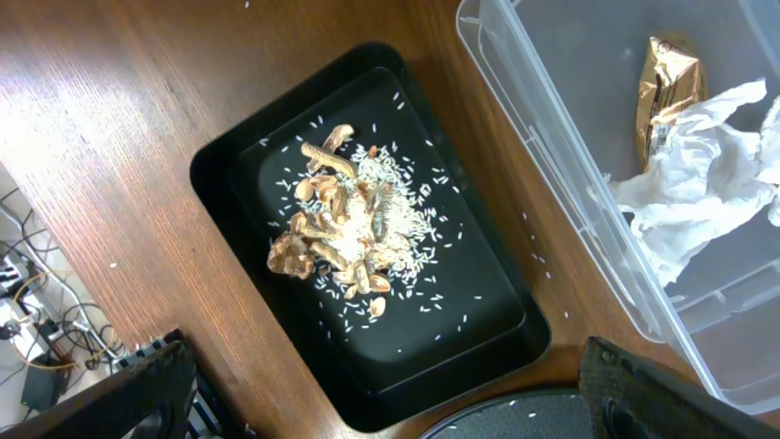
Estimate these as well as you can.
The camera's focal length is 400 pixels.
Q1. how to center the jaws on the gold wrapper at (673, 89)? left or right, up or down, how much
I need it in millimeters. Tell me briefly.
A1. It needs 196 millimeters right and 34 millimeters up.

Q2. How far does the hand have to reach forward to get level with the gold wrapper at (673, 89)? I need it in millimeters. Tell me briefly.
A2. Estimated 213 millimeters.

Q3. From the tips of the fingers, how far is it to the shallow black tray at (388, 371)? I need it in millimeters. Tell me briefly.
A3. Around 289 millimeters to the shallow black tray at (388, 371).

